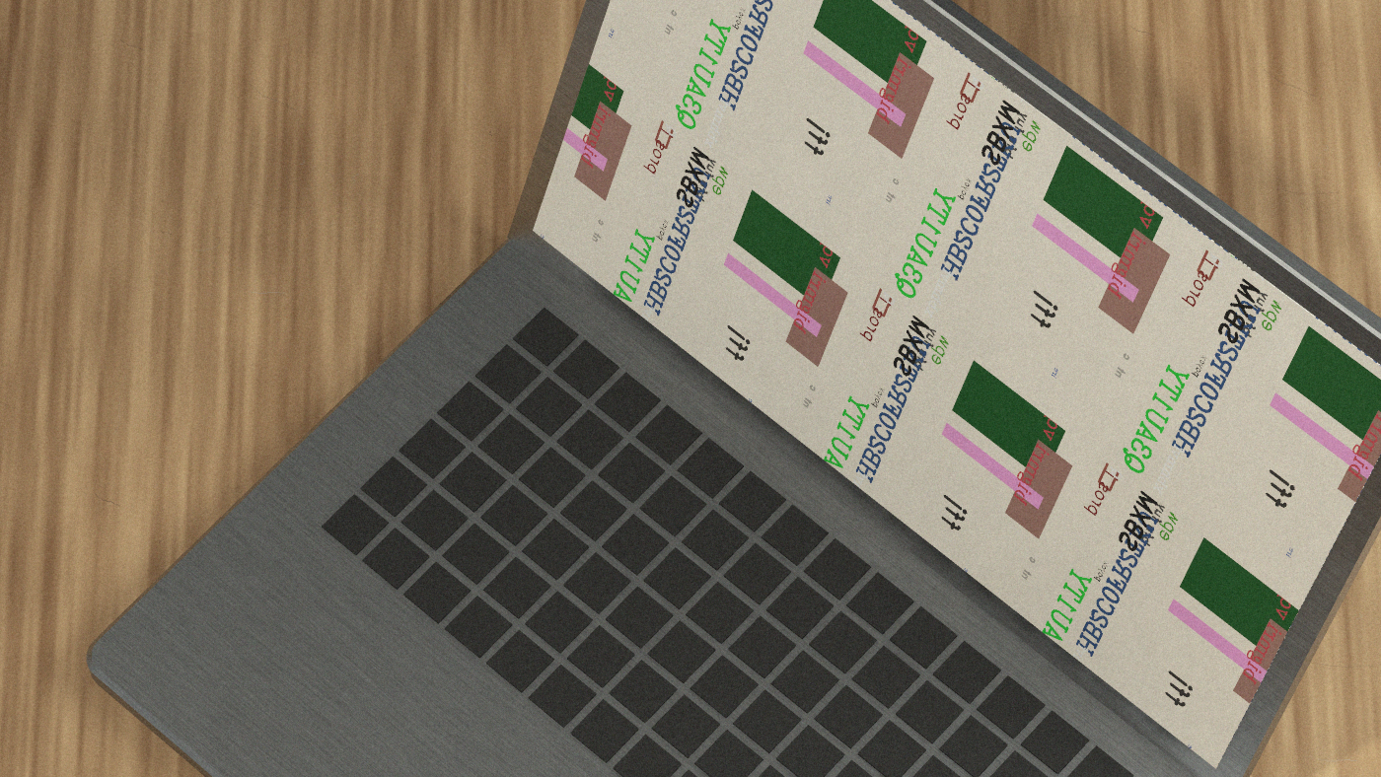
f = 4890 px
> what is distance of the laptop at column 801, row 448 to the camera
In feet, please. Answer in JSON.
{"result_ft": 5.4}
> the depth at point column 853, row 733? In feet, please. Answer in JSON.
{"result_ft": 5.3}
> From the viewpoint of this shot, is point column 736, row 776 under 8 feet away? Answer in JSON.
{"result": true}
